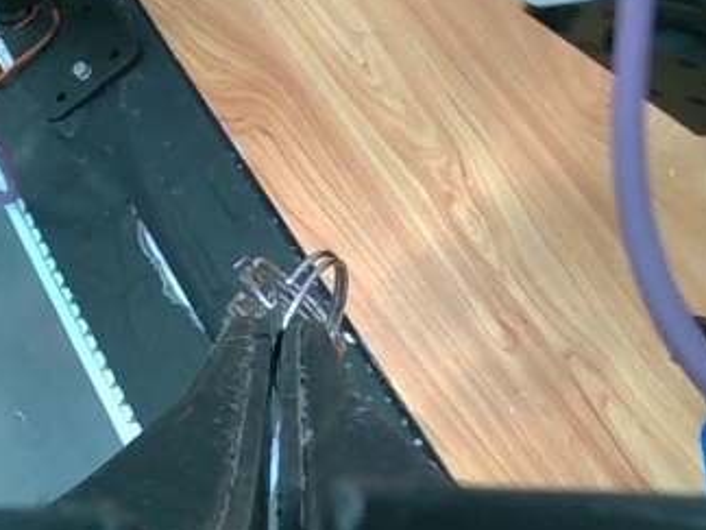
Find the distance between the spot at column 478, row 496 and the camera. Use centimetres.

~4 centimetres

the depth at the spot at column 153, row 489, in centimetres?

~8 centimetres

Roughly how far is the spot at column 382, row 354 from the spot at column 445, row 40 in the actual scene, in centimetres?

~16 centimetres

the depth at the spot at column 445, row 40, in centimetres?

~48 centimetres

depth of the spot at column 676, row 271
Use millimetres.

~423 millimetres

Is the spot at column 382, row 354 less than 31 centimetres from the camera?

no

